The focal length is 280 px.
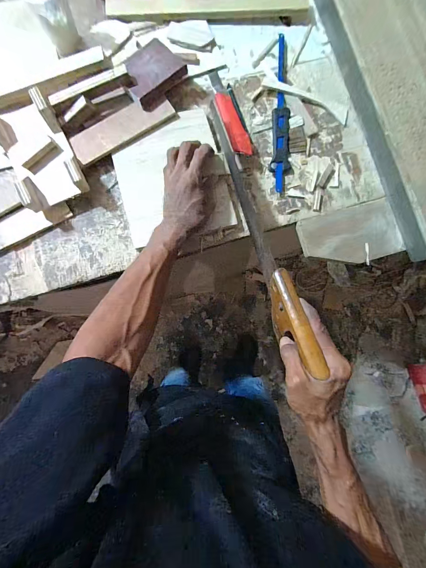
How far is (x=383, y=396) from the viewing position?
131.5 centimetres

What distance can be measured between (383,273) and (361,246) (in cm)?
103.5

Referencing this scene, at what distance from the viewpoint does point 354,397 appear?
1365 mm

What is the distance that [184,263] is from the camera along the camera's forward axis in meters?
1.31

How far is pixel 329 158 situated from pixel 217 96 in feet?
0.75

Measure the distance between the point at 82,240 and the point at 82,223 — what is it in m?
0.03

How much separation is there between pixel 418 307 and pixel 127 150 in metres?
1.48

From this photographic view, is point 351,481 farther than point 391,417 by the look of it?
No

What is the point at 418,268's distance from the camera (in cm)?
135.4

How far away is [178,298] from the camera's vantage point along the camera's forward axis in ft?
4.31

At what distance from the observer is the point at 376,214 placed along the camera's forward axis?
1.645 feet

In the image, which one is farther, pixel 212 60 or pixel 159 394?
pixel 159 394

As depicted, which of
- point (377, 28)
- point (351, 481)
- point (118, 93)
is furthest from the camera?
point (377, 28)

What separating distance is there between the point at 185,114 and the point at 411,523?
1.87m

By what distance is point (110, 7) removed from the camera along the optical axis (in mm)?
501

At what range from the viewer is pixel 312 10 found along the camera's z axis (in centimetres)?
53.9

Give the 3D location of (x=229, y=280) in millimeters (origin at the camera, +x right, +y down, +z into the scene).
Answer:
(79, -17, 1313)

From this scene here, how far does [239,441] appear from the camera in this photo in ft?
1.38

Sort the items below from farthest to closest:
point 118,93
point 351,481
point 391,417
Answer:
point 391,417
point 118,93
point 351,481

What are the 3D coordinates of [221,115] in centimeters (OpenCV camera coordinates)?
(1.5, -29.3, 48.3)

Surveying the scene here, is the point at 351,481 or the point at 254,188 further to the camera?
the point at 254,188

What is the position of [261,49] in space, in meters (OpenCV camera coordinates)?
(0.092, -0.443, 0.525)

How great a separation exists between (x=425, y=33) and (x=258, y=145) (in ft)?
1.24
